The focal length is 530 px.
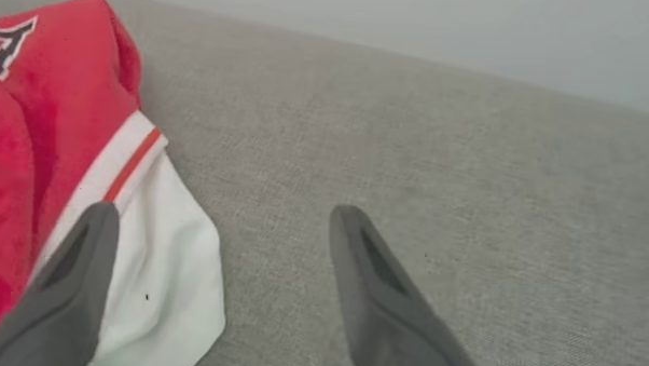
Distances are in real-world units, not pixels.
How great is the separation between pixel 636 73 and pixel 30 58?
1.489 ft

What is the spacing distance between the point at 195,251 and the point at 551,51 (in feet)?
1.22

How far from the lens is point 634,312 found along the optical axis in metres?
0.24

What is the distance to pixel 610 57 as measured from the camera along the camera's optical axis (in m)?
0.46

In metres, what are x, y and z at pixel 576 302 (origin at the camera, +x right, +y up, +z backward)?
(0.097, -0.046, -0.238)

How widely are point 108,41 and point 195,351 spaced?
13.5 centimetres

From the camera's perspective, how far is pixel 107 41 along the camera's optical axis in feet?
0.72

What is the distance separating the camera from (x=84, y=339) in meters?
0.08

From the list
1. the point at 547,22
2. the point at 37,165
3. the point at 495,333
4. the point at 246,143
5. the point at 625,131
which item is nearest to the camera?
the point at 37,165

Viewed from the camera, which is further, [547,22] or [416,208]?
[547,22]

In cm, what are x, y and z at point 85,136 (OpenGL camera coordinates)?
(-8.8, 1.6, -18.6)

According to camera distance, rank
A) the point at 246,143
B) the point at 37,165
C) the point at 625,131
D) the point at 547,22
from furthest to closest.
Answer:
the point at 547,22 > the point at 625,131 > the point at 246,143 > the point at 37,165

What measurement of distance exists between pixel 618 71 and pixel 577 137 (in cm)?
19.4

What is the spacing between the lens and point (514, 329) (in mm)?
225

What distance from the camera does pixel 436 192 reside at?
0.876 feet

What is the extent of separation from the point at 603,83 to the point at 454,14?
5.25 inches

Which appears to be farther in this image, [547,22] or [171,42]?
[547,22]

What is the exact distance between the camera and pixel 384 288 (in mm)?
90

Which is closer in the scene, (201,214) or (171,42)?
(201,214)

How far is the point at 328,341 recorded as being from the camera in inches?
8.14

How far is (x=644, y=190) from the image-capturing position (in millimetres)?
294

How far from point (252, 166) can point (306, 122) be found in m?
0.05

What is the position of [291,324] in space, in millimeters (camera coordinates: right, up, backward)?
(-13, -53, -208)
